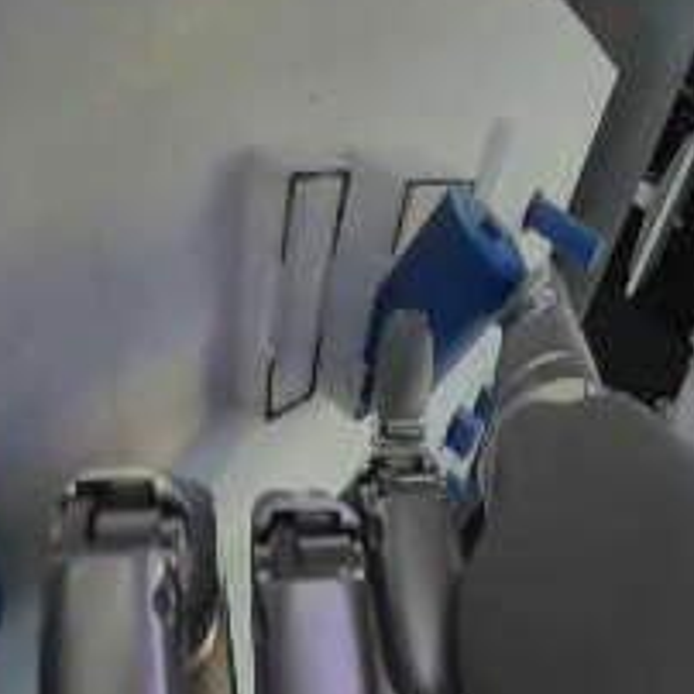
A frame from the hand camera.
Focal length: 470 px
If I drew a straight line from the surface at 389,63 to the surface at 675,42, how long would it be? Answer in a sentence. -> Taking depth into account, the surface at 389,63 and the surface at 675,42 are 44.3 centimetres apart.
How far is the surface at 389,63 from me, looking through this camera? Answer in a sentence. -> The photo places the surface at 389,63 at a depth of 12.1 centimetres.
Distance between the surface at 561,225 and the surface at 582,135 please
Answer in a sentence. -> In the real scene, the surface at 561,225 and the surface at 582,135 are separated by 8.7 centimetres, point to point.
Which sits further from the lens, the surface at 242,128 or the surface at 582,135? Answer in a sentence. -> Of the surface at 582,135 and the surface at 242,128, the more distant from the viewpoint is the surface at 582,135.
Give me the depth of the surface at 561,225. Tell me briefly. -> The depth of the surface at 561,225 is 21.2 centimetres.
